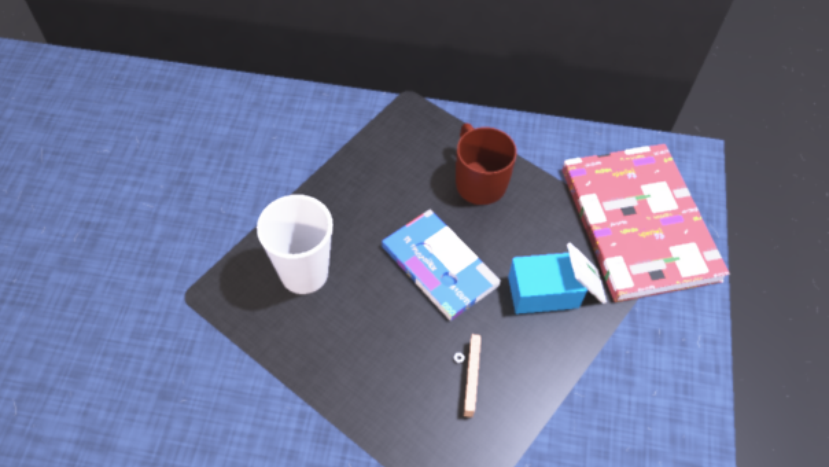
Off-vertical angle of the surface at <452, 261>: 90 degrees
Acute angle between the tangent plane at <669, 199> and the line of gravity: 90 degrees
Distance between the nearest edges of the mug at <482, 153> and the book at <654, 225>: 7.4 centimetres
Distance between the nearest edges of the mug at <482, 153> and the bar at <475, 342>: 18.9 centimetres
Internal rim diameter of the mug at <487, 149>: 6.8 centimetres
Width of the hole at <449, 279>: 2.0 centimetres
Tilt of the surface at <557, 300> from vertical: 1 degree
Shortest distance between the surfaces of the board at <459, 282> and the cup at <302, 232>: 7.1 centimetres
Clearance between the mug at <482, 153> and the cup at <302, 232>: 18.4 centimetres
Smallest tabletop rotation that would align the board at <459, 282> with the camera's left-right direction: 51 degrees
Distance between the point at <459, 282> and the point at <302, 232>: 19.3 centimetres
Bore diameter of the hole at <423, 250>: 2.3 centimetres
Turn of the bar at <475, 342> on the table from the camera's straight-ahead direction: 5 degrees
